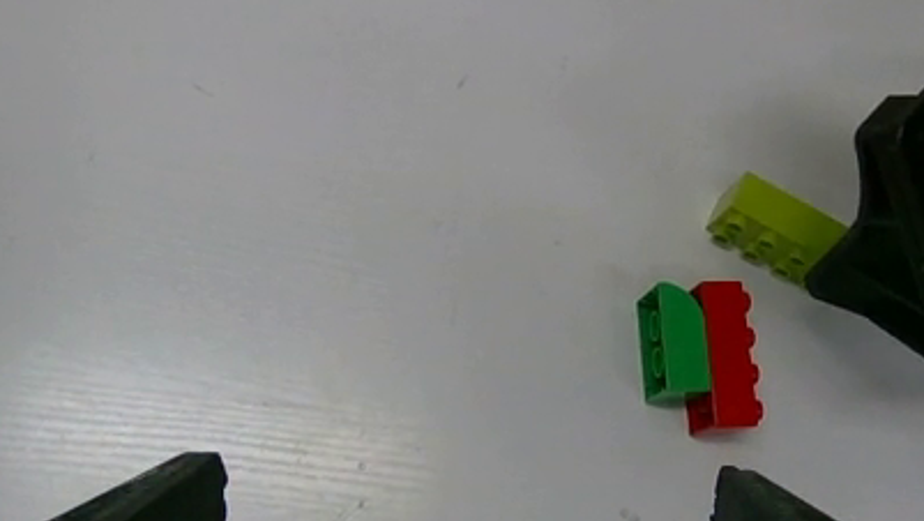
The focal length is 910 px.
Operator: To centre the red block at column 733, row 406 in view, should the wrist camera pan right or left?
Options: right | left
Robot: right
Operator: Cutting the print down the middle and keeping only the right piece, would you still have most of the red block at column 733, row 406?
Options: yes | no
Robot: yes
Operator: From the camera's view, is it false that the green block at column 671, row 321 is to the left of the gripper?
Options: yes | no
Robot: yes
